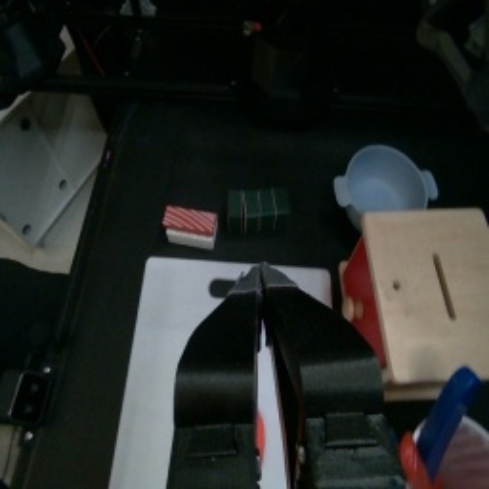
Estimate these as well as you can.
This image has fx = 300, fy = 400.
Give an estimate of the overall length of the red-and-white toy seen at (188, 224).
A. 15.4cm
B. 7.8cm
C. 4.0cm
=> B.
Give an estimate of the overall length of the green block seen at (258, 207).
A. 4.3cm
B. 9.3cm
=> B.
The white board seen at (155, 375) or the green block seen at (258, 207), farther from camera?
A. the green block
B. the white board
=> A.
